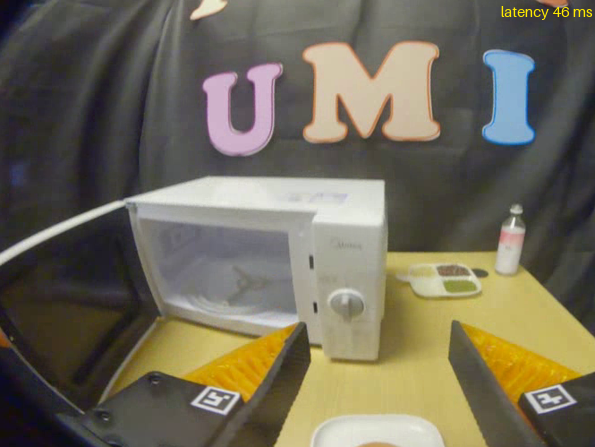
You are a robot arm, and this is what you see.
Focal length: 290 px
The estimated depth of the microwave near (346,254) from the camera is 329 mm.
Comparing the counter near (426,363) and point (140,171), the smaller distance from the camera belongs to the counter near (426,363).
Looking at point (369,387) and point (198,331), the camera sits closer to point (369,387).
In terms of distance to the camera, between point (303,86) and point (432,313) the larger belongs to point (303,86).
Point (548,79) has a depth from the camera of 485 mm.
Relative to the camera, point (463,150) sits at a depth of 672 mm.
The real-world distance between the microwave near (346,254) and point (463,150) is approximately 589 mm.
